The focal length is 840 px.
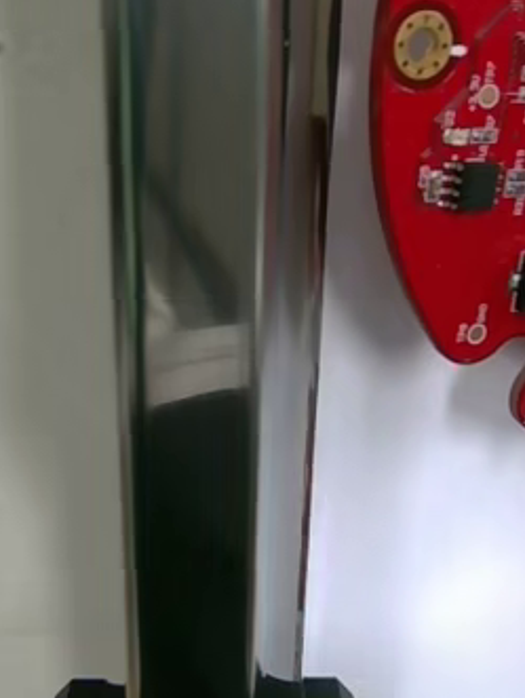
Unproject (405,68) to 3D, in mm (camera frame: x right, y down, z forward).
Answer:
(17, -33, 98)

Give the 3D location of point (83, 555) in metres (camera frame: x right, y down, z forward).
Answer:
(-0.027, 0.031, 0.126)

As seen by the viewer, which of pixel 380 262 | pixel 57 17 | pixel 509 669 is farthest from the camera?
pixel 509 669

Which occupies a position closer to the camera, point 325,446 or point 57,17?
point 57,17

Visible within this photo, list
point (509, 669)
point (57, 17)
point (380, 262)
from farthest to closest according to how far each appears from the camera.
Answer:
point (509, 669)
point (380, 262)
point (57, 17)

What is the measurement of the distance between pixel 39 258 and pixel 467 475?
0.073 m

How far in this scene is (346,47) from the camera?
0.344ft

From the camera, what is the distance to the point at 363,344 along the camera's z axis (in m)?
0.121

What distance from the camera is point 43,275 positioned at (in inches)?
4.25

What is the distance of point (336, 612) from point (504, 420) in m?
0.042

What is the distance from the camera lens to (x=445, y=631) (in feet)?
0.476

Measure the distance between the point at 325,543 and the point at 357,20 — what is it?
0.256ft

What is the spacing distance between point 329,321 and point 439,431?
0.026 m

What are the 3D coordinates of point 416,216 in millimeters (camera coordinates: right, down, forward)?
(19, -17, 106)

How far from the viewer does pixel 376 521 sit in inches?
5.27

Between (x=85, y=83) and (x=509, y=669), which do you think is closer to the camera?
(x=85, y=83)

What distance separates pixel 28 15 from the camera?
0.095 metres

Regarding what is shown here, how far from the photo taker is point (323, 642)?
14.1 centimetres

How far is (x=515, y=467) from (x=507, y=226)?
0.043 meters

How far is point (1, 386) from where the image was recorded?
11.3cm

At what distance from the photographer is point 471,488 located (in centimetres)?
13.4

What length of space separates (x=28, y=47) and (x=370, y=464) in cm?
7.7

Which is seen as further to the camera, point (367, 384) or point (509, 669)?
point (509, 669)
